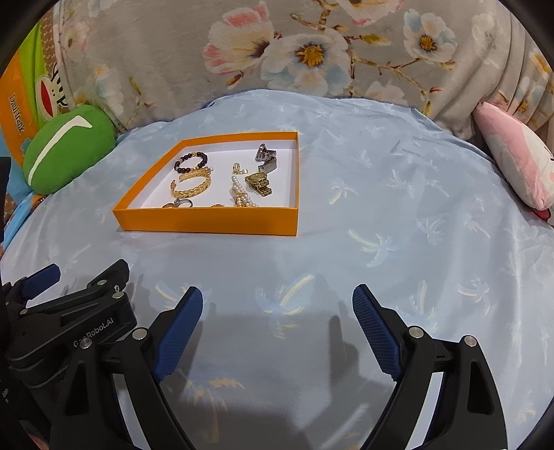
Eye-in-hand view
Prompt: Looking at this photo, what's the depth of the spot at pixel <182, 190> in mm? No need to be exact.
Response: 263

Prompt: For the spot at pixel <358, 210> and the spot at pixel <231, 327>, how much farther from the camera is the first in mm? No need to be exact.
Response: 83

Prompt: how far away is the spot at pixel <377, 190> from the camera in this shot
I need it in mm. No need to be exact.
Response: 241

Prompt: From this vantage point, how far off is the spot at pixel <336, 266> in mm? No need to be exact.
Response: 168

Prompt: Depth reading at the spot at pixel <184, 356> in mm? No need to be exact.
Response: 117

